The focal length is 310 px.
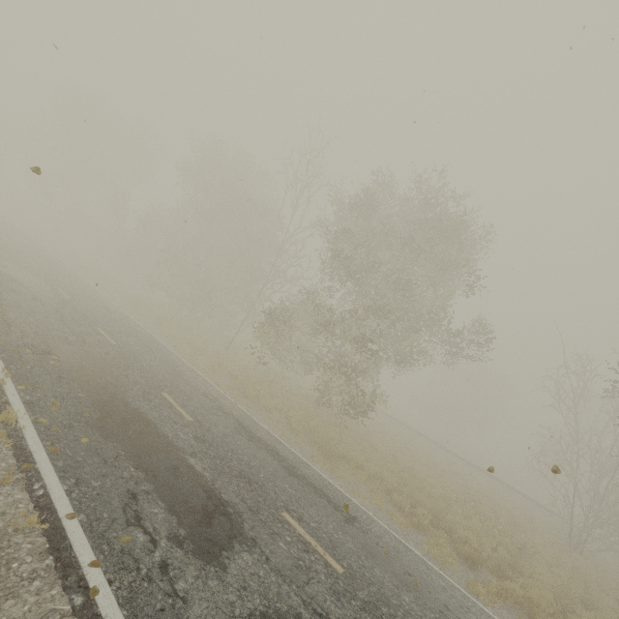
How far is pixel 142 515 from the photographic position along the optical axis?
4.60m

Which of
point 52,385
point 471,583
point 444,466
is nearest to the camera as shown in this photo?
point 52,385

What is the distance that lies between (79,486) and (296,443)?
322 inches

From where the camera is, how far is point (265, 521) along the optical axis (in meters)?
5.83

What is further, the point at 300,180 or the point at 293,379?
the point at 293,379

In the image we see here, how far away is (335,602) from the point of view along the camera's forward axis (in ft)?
15.8

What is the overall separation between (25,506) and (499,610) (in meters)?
10.5

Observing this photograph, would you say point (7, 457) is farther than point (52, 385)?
No

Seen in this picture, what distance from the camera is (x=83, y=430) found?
5.75 metres

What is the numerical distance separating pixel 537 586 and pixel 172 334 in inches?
749

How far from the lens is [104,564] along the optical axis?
3.68 meters

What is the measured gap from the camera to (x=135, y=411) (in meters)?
7.30

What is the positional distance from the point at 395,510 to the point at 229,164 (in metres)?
31.8

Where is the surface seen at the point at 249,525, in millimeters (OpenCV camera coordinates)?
(-1073, 3836, 5492)

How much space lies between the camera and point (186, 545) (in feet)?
14.7

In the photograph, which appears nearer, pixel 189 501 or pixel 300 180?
pixel 189 501

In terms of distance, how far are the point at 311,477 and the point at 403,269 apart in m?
11.9

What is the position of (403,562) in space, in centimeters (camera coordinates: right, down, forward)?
(217, 581, 711)

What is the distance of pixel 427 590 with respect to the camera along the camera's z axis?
6480 mm

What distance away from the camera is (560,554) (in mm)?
15469

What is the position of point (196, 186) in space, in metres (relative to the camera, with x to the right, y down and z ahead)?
(-11.17, -12.23, 30.69)

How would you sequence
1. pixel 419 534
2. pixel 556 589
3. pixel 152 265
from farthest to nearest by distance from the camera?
pixel 152 265, pixel 556 589, pixel 419 534
